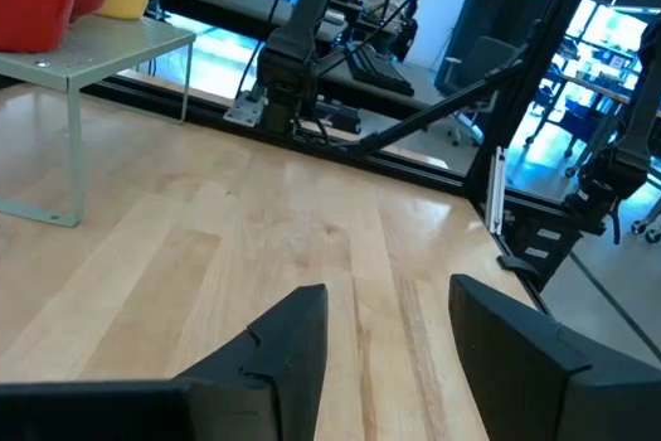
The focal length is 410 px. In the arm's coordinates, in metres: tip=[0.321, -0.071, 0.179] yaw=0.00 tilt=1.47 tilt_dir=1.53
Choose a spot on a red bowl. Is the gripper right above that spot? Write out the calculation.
Red bowl: at (9, 19)
Where the gripper would land: below the image
Offset right in the image ≈ -0.255 m
Offset up in the image ≈ 0.226 m
Image right, in the arm's axes = (cos(yaw), sin(yaw)) = (cos(0.00), sin(0.00)) = (1.000, 0.000)
Image up, in the arm's axes = (-sin(yaw), cos(yaw)) = (0.000, 1.000)
Move = offset right × image right + offset up × image up = -0.255 × (1.000, 0.000) + 0.226 × (0.000, 1.000) = (-0.255, 0.226) m
Goal = tip + move = (0.321, -0.071) + (-0.255, 0.226) = (0.066, 0.155) m
Distance to move = √((-0.255)² + 0.226²) = 0.341 m
Lined up (within 0.02 m)? 0.341 ≥ 0.02, so no
